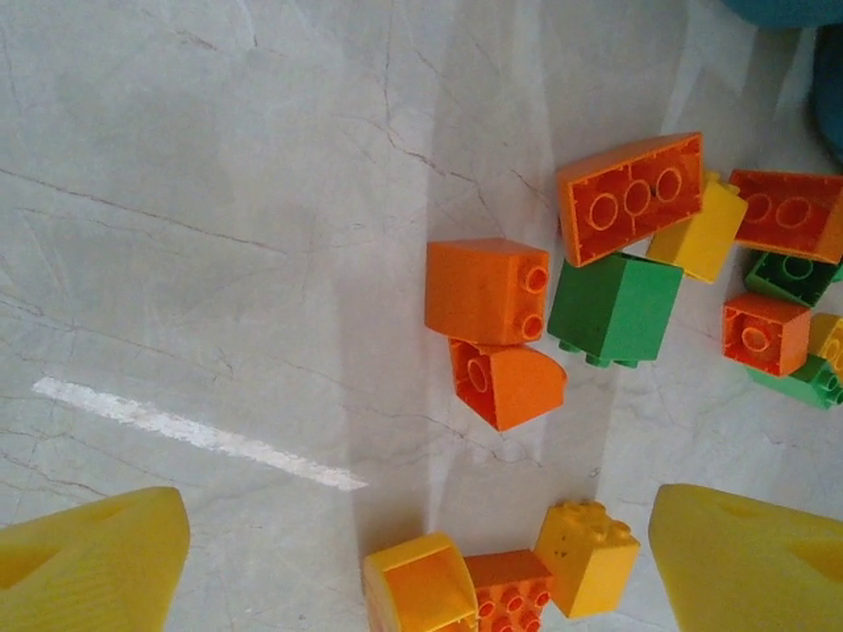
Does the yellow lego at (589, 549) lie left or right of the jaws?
right
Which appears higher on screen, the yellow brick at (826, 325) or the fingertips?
the yellow brick at (826, 325)
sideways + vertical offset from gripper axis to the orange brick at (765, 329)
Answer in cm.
right: 17.2 / down: 4.3
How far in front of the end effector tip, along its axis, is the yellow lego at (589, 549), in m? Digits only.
0.092
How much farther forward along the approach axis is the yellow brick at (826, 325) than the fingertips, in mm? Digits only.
178
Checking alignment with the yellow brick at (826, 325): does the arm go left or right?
right
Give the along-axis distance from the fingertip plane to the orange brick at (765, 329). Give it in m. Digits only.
0.155
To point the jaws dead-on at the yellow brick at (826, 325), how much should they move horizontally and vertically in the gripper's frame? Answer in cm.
right: 22.3 / down: 5.3
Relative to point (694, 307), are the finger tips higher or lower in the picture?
lower
